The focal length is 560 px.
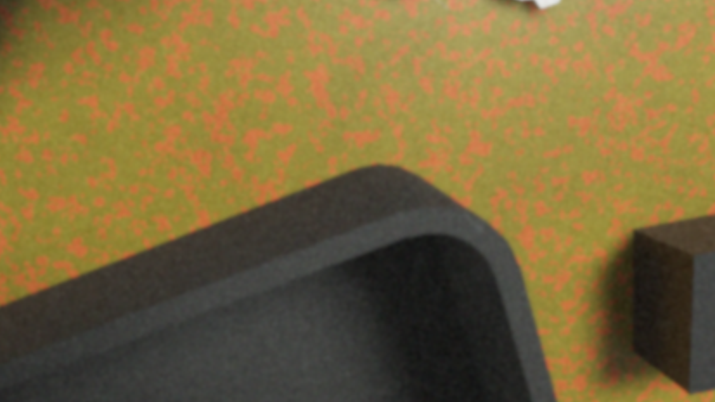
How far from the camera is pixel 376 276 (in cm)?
14.3

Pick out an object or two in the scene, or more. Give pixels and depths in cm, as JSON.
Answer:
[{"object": "tray", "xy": [232, 397], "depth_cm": 14.4}]

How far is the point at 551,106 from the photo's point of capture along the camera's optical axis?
0.471ft

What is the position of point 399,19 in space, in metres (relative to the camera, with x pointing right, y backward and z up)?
(0.009, -0.133, 0.041)

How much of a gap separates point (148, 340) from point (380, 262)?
0.205 feet

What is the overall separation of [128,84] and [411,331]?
9.3cm

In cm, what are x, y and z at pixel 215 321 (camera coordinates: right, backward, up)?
(-3.6, -13.9, -3.1)

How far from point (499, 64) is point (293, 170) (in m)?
0.05

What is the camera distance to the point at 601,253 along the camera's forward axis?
0.508ft

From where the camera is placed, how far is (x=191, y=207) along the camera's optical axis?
0.441 ft

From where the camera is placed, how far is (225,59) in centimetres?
12.8

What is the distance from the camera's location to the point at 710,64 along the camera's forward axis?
14.8 centimetres

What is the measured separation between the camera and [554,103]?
144 millimetres

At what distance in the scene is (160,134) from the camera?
129mm
